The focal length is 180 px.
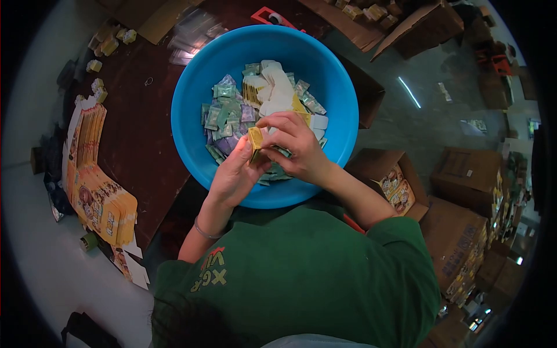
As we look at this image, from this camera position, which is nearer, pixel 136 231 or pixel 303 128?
pixel 303 128

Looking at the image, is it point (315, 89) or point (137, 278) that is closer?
point (315, 89)

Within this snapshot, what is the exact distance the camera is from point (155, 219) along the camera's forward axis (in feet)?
1.489

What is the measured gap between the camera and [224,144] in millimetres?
401

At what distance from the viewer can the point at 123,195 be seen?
16.96 inches

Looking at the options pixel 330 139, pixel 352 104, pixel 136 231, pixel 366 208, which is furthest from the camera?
pixel 136 231

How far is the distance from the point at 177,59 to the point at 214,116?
24.3 centimetres

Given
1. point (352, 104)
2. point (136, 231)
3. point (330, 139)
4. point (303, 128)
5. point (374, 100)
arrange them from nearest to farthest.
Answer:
point (303, 128) < point (352, 104) < point (330, 139) < point (136, 231) < point (374, 100)

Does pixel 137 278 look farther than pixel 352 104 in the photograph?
Yes

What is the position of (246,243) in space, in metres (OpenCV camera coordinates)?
(-0.039, 0.106, 0.239)

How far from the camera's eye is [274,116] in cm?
26.8

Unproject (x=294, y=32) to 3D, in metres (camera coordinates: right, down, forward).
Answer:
(0.041, -0.277, 0.278)

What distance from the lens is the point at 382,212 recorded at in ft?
1.037

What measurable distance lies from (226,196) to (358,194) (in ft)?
0.780

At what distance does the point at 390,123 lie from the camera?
39.71 inches

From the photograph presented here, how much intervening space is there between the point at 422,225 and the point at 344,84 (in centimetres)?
132.3

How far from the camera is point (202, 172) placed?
339 millimetres

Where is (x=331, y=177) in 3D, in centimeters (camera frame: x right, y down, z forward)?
(9.8, 1.3, 29.4)

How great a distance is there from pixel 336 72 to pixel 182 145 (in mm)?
347

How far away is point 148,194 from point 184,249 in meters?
0.240

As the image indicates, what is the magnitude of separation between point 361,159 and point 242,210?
78.8 cm

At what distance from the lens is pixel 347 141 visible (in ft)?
1.183

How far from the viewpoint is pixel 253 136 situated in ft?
0.976
